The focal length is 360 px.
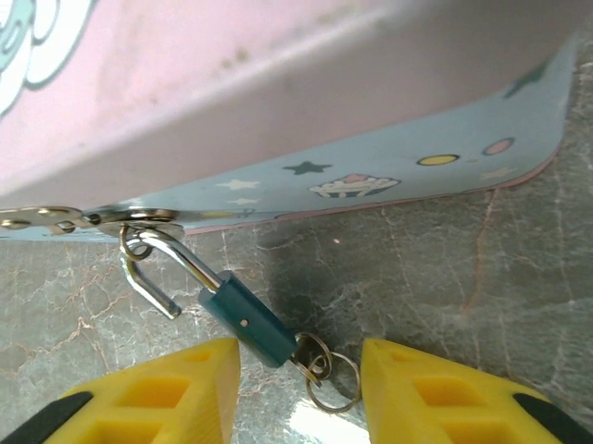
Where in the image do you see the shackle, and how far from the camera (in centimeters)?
(162, 268), 14.7 centimeters

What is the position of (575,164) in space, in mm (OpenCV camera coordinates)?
(57, -11, 74)

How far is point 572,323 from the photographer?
0.072 metres

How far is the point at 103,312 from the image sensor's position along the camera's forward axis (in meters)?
0.169

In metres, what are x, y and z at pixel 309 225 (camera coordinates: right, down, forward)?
(0.003, 0.002, 0.109)

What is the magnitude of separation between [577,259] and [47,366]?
241 millimetres

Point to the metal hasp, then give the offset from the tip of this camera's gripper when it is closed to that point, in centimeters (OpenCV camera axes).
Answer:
[139,220], offset (-3.6, -3.5, -1.2)

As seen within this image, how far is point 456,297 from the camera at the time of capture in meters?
0.085

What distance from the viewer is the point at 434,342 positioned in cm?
8.6

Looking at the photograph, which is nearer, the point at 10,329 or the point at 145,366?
the point at 145,366

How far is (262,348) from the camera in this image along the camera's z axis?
0.096 m

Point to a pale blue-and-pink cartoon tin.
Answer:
[278,102]

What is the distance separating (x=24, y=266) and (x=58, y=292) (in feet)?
0.166

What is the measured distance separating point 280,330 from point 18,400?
21.2cm

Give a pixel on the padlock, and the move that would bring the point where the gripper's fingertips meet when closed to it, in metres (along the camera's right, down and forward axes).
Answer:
[246,319], offset (-0.015, -0.009, 0.002)

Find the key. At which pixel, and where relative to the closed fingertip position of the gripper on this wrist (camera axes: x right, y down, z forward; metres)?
(303, 351), offset (0.001, 0.004, 0.012)

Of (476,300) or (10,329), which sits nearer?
(476,300)

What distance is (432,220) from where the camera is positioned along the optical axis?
0.089 m

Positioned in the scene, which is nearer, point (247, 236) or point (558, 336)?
point (558, 336)

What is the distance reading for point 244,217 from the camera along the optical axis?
9.8 centimetres

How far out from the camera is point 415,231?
0.091 metres
